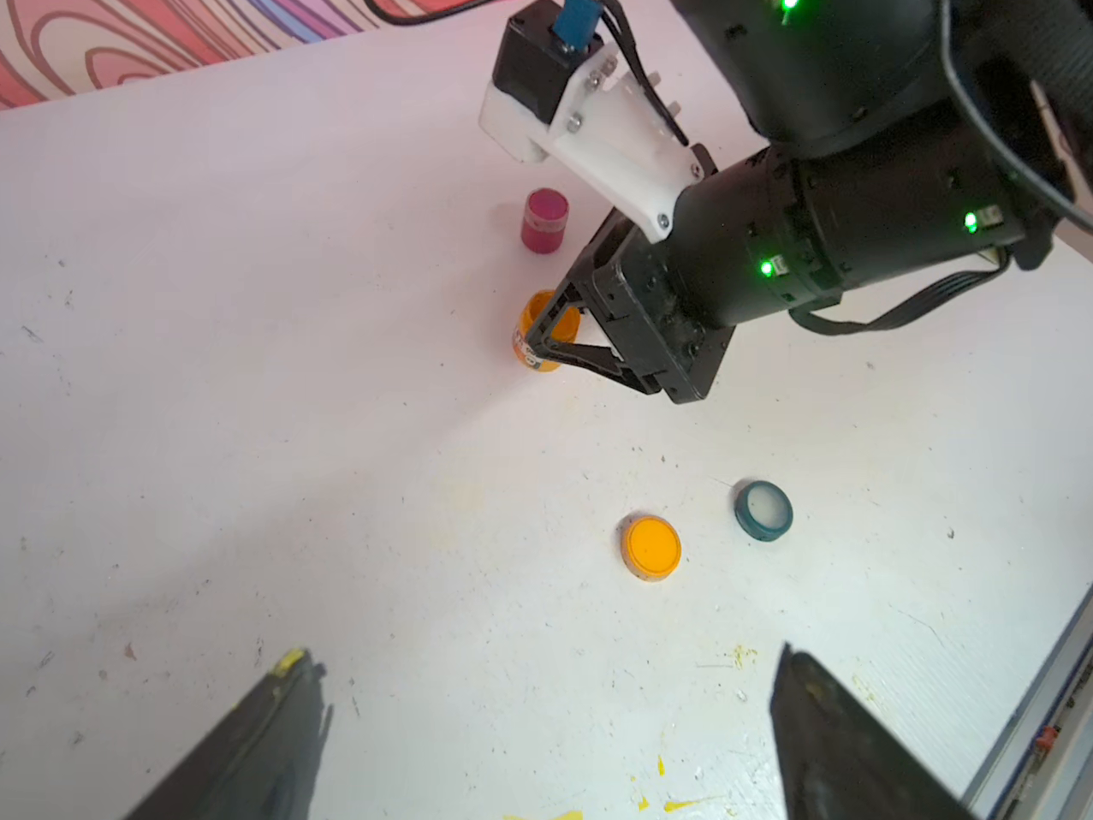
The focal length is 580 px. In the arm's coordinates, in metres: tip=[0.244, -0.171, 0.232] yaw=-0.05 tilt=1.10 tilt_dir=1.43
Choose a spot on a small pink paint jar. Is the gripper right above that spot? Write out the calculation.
Small pink paint jar: pixel (547, 229)
Where the gripper would land: (461, 761)
Error right in the picture ≈ 0.037 m
Error up in the picture ≈ 0.312 m
Picture right, in the arm's axes = (cos(yaw), sin(yaw)) = (cos(-0.05), sin(-0.05)) = (0.999, -0.050)
Picture up, in the arm's axes = (-sin(yaw), cos(yaw)) = (0.050, 0.999)
Move = error right × picture right + error up × picture up = 0.037 × (0.999, -0.050) + 0.312 × (0.050, 0.999) = (0.053, 0.310) m
New position = tip + move = (0.244, -0.171) + (0.053, 0.310) = (0.297, 0.139) m
Length of the move = √(0.053² + 0.310²) = 0.314 m
Lined up (within 0.02 m)? 0.314 ≥ 0.02, so no
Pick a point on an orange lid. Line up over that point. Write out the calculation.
Orange lid: pixel (650, 536)
Where the gripper would land: (461, 761)
Error right in the picture ≈ 0.100 m
Error up in the picture ≈ 0.103 m
Picture right, in the arm's axes = (cos(yaw), sin(yaw)) = (cos(-0.05), sin(-0.05)) = (0.999, -0.050)
Picture up, in the arm's axes = (-sin(yaw), cos(yaw)) = (0.050, 0.999)
Move = error right × picture right + error up × picture up = 0.100 × (0.999, -0.050) + 0.103 × (0.050, 0.999) = (0.105, 0.098) m
New position = tip + move = (0.244, -0.171) + (0.105, 0.098) = (0.349, -0.073) m
Length of the move = √(0.105² + 0.098²) = 0.144 m
Lined up already (within 0.02 m)? 0.144 ≥ 0.02, so no
